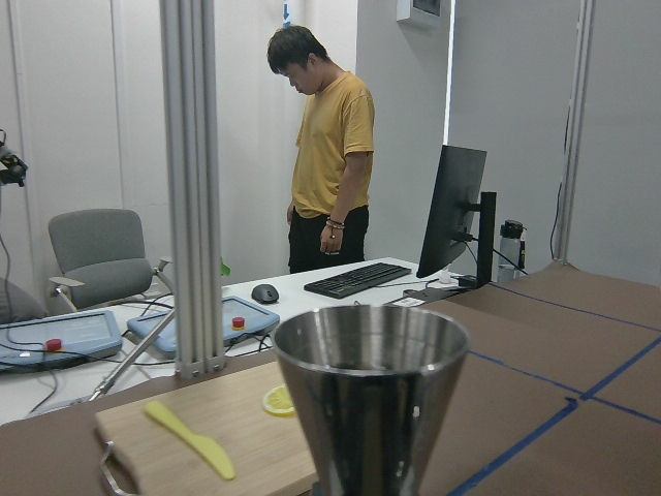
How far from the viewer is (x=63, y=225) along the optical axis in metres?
2.078

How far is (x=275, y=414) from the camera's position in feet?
1.872

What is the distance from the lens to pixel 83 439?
534mm

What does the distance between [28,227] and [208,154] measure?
197.5cm

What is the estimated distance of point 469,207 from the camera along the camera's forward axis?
4.403ft

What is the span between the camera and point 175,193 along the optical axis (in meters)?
0.626

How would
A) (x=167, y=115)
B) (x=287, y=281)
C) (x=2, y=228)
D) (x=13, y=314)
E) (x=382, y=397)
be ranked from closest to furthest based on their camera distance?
1. (x=382, y=397)
2. (x=167, y=115)
3. (x=13, y=314)
4. (x=287, y=281)
5. (x=2, y=228)

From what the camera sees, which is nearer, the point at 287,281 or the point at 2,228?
the point at 287,281

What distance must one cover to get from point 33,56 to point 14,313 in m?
1.453

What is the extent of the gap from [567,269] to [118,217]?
6.344ft

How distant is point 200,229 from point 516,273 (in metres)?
1.102

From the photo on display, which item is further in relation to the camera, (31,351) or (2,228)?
(2,228)

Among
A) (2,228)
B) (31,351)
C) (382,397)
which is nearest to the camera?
(382,397)

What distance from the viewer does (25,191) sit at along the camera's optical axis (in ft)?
7.107

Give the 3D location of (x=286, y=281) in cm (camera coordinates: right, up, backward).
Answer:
(-14.7, -10.2, -158.8)

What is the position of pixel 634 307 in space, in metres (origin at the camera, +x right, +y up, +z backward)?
(0.696, -0.130, -1.099)

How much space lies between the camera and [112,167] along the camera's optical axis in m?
2.404

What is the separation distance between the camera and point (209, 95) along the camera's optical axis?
0.628m

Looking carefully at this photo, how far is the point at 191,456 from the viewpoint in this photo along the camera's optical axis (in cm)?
48.8

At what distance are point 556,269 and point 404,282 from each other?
1.528 feet

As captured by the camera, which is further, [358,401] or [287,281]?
[287,281]

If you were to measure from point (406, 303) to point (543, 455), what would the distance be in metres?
0.654

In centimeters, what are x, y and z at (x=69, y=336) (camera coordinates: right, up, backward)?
(-54.8, -18.0, -100.6)
